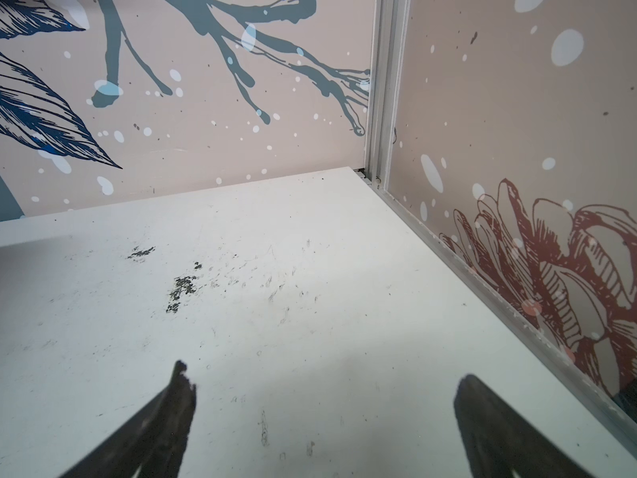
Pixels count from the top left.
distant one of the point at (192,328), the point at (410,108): point at (410,108)
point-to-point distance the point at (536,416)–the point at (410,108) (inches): 15.0
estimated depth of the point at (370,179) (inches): 21.0
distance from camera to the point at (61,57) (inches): 13.6
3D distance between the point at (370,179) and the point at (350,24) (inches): 9.5
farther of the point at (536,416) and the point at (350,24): point at (350,24)
